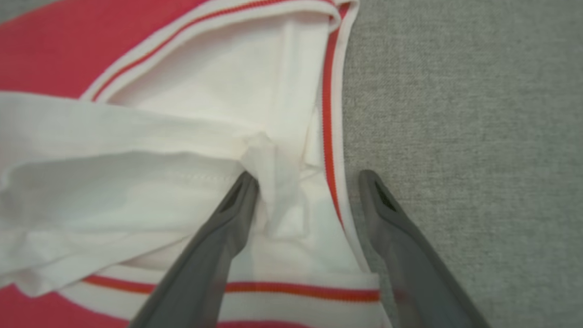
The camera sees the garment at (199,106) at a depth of 4 in.
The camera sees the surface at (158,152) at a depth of 4 in.
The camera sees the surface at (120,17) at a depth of 4 in.
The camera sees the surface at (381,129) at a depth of 4 in.
